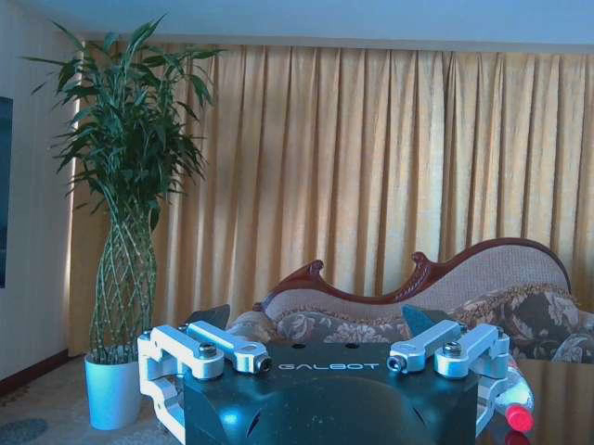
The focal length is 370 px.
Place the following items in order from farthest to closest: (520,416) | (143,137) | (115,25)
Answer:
(115,25)
(143,137)
(520,416)

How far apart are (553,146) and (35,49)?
3.422 metres

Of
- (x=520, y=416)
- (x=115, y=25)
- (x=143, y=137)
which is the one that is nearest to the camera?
(x=520, y=416)

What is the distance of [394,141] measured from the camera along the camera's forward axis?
2533mm

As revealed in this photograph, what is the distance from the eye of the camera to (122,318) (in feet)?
6.351

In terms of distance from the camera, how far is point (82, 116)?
179.5cm

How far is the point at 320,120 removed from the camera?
2.567 meters

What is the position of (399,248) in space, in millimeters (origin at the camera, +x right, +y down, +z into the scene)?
(697, 147, 2519)

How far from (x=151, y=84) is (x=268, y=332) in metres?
1.475

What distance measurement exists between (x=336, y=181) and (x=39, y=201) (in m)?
1.950

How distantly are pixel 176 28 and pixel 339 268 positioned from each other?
1894mm

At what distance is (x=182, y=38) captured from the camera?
2.471 m

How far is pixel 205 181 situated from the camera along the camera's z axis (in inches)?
100.33

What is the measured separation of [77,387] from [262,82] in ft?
7.678

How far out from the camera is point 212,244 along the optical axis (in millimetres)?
2608

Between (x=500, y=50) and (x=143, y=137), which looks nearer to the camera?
(x=143, y=137)

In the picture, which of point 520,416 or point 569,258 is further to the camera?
point 569,258

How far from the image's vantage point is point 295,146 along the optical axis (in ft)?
8.459

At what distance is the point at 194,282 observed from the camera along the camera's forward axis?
2.594 metres

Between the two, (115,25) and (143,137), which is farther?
(115,25)

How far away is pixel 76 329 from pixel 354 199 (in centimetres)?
220.7

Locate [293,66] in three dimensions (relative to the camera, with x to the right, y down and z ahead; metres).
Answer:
(-0.032, -1.140, 2.573)

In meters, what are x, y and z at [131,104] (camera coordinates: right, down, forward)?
(-0.842, -0.623, 1.835)
